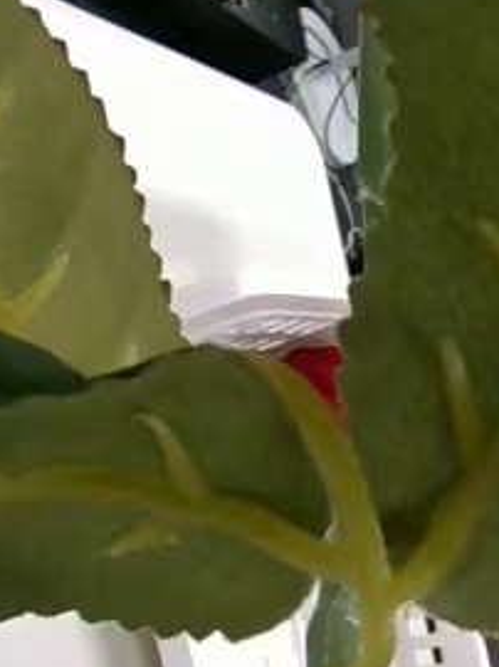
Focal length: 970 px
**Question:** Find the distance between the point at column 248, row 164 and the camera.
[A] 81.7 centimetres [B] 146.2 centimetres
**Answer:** [A] 81.7 centimetres

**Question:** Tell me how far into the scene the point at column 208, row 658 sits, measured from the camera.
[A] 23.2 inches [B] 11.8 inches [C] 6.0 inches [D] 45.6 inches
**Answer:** [A] 23.2 inches

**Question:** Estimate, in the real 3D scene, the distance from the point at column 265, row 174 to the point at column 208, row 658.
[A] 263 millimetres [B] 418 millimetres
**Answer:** [B] 418 millimetres

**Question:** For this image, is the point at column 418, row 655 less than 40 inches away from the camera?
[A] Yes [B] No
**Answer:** [A] Yes

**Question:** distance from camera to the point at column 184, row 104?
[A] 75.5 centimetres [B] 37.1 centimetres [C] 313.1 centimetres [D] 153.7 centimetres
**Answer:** [A] 75.5 centimetres

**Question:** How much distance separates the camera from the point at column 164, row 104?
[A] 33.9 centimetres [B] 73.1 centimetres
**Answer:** [B] 73.1 centimetres

